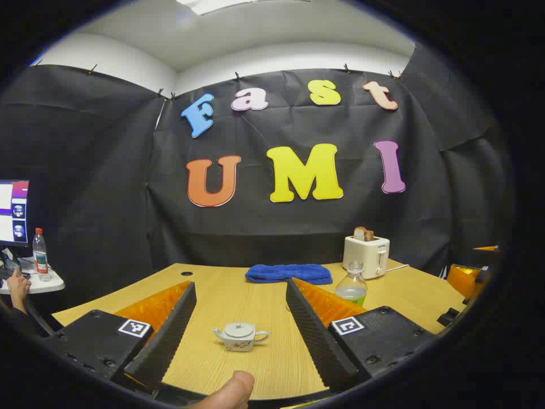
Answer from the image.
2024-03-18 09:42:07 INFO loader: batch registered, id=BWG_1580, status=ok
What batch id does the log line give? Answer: The batch id in the log line is BWG_1580.
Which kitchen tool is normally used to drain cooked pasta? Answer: A colander
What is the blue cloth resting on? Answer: The blue cloth is resting on the wooden table.
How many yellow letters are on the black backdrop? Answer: Two yellow letters
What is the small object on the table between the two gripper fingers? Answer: A small teapot
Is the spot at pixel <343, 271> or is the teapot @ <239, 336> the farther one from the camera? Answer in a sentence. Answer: Measured from the camera, the farther of the spot at pixel <343, 271> and the teapot @ <239, 336> is the spot at pixel <343, 271>.
